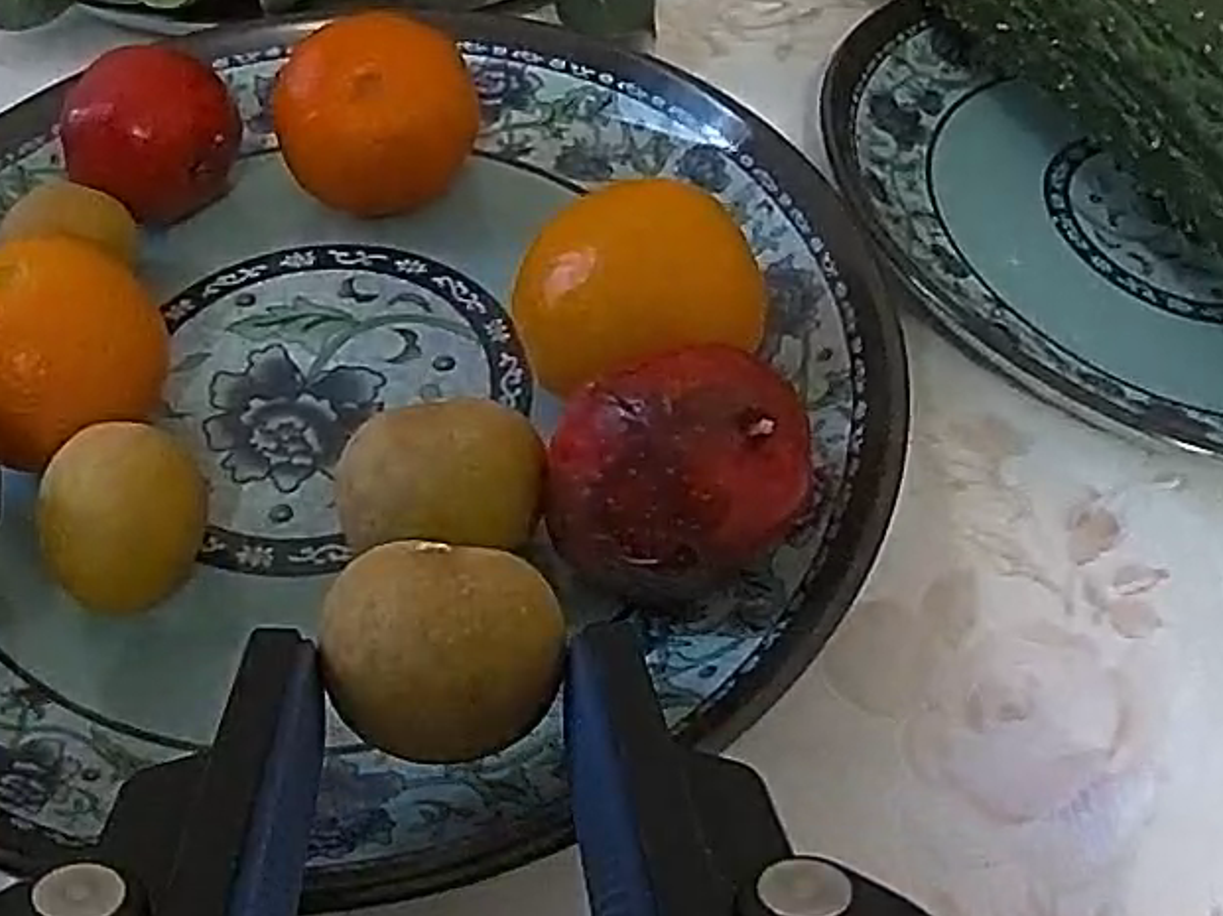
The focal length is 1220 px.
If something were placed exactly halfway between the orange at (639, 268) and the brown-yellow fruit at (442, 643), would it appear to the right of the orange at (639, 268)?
no
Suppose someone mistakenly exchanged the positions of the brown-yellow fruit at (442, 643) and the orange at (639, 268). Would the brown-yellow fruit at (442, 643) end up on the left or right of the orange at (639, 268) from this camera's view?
right
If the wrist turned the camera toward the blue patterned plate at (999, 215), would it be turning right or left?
right
